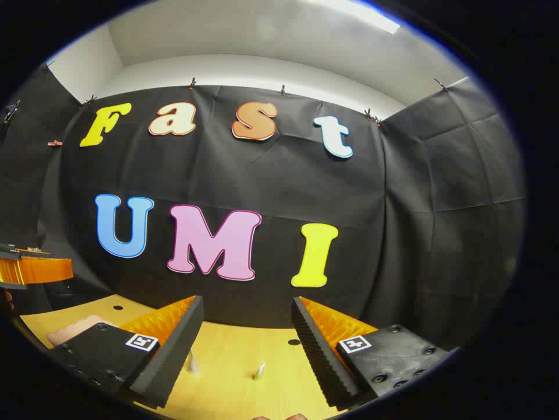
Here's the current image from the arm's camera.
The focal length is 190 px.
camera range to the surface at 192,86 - 74.9 cm
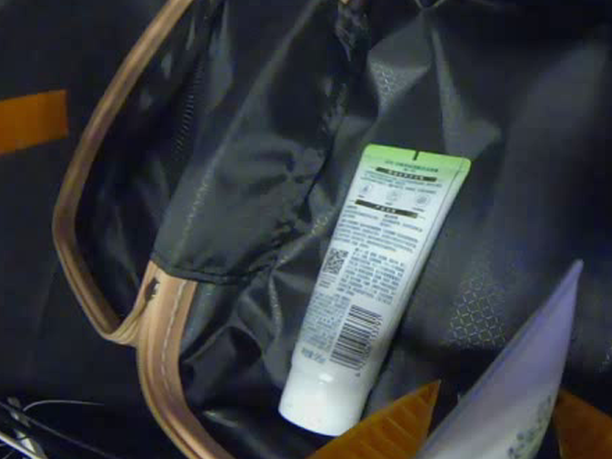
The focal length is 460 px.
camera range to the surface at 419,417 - 11.4 cm
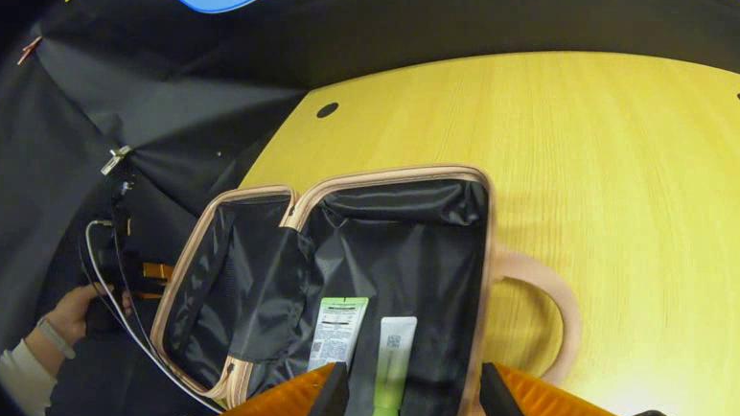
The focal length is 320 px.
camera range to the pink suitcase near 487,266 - 20.0 cm
